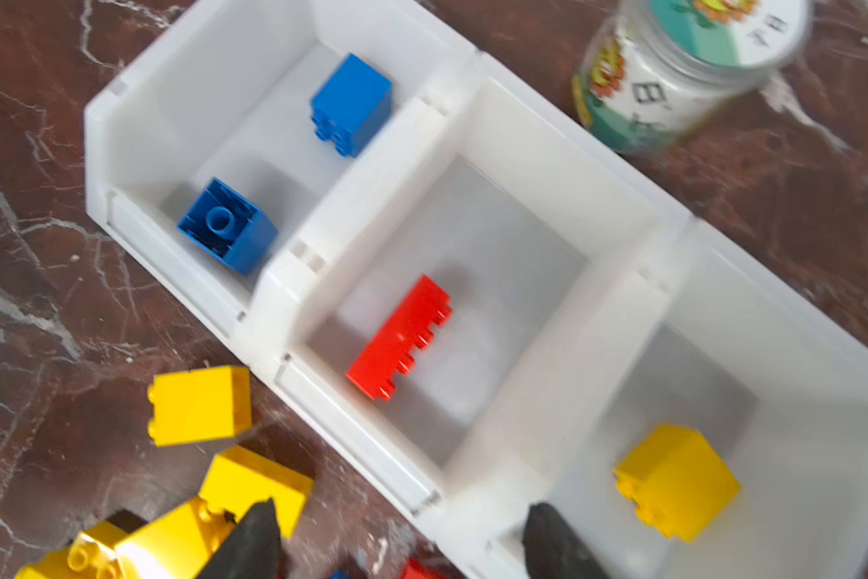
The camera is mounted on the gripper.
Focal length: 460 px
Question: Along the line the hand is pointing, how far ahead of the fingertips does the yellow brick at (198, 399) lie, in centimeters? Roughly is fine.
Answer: 11 cm more.

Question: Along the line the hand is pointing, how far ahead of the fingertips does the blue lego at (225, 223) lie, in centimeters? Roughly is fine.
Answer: 17 cm more.

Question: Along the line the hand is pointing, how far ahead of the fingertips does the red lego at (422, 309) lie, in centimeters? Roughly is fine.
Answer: 14 cm more.

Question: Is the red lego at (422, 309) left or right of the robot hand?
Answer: It's right for the red lego at (422, 309).

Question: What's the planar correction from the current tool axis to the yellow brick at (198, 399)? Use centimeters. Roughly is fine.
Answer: Go 10 cm left and 7 cm down.

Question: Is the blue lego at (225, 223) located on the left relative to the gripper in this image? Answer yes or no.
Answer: yes

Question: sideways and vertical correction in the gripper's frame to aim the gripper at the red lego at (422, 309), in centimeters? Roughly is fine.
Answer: Go 2 cm right and 4 cm down.

